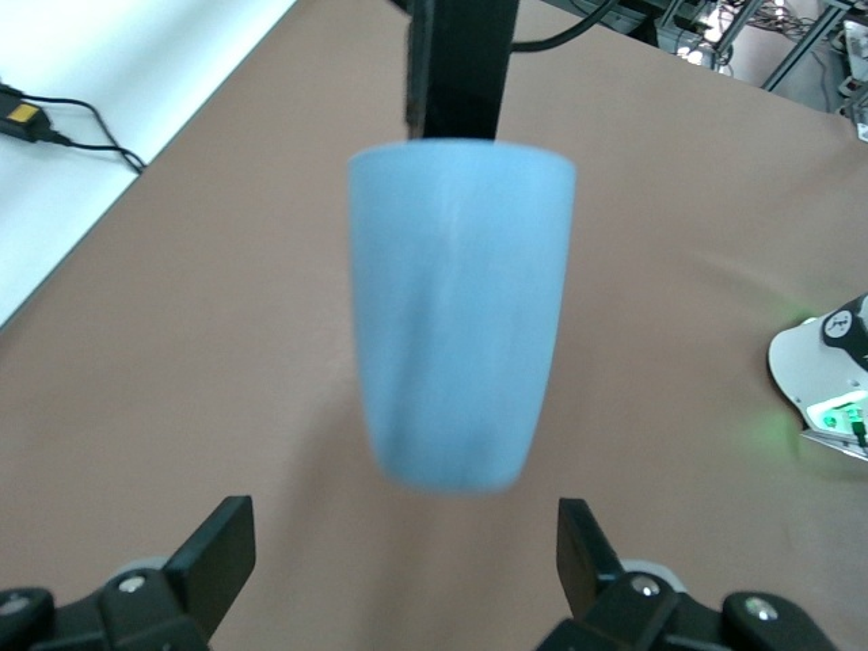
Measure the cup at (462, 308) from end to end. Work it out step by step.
Real size ≈ 13.9 cm
Edge pixels: (462, 140), (462, 491)
Size in the image = 491 - 140 = 351 px
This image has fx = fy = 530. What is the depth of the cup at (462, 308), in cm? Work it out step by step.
Distance from the camera = focal length · real size / size in the image = 530 · 13.9 / 351 = 21.0 cm
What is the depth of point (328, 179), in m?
0.769
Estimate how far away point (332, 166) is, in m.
0.781
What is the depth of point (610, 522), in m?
0.611
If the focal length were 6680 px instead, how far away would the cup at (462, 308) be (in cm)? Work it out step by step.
Distance from the camera = focal length · real size / size in the image = 6680 · 13.9 / 351 = 264.5 cm
